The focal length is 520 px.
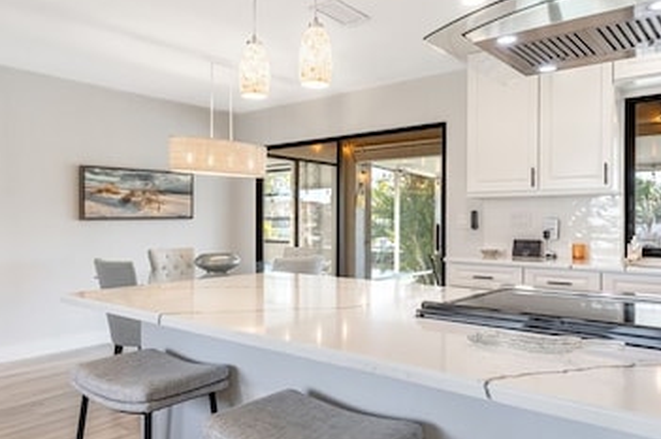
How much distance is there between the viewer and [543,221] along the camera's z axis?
12.5ft

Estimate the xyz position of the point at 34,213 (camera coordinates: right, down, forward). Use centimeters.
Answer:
(-258, -5, 454)

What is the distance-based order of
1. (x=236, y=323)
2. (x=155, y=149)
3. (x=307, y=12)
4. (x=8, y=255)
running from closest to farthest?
(x=236, y=323)
(x=307, y=12)
(x=8, y=255)
(x=155, y=149)

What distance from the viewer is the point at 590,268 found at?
318cm

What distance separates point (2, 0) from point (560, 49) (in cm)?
307

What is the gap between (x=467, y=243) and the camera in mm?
4239

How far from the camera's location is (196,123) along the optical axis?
5778mm

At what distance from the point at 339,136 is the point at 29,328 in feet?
10.8

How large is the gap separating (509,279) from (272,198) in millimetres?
3100

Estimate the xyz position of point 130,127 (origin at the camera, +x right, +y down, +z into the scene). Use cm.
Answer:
(-201, -93, 523)

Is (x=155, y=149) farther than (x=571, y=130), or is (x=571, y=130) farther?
(x=155, y=149)

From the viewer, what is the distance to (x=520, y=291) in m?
1.84

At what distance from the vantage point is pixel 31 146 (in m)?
4.50

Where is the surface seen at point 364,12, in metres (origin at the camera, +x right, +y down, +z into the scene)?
(0.20, -1.25, 3.13)

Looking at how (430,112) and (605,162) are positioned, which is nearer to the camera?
(605,162)

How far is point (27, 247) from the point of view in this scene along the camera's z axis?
4484 mm

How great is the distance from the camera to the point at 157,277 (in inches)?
169

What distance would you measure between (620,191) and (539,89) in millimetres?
869

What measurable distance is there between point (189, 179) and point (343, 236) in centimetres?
180

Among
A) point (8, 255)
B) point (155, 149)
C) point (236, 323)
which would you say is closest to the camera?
point (236, 323)

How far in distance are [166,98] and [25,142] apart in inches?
57.9

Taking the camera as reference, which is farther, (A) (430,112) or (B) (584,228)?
(A) (430,112)

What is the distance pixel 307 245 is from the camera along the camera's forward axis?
18.7ft
